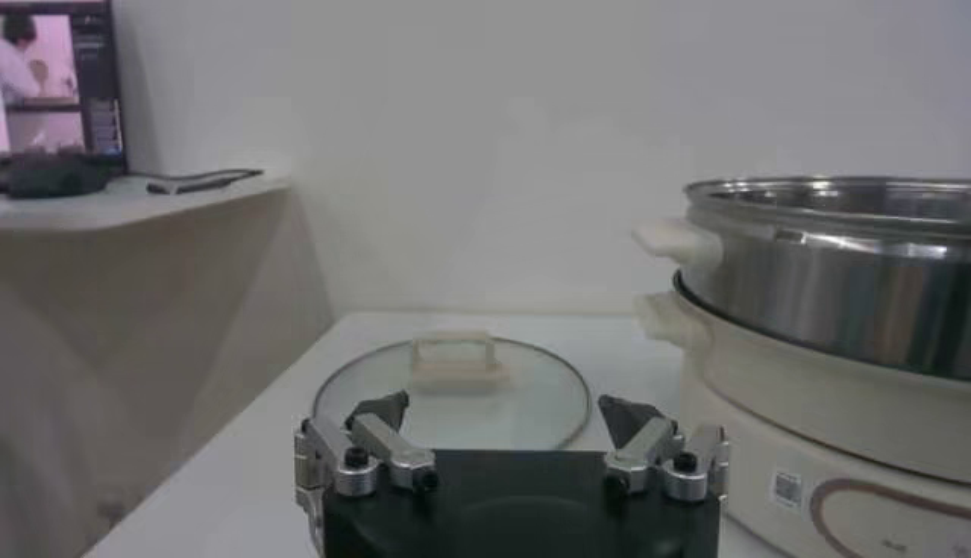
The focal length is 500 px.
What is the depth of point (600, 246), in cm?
71.3
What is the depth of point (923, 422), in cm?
24.2
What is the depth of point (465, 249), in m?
0.733
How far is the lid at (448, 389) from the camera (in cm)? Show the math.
Real span ≈ 28.8 cm
Opposite edges: (322, 387), (588, 393)
Span in the image = √((588 - 322)² + (393 - 387)²) = 266 px
Distance from the camera = focal length × real span / span in the image = 500 × 28.8 / 266 = 54.1 cm
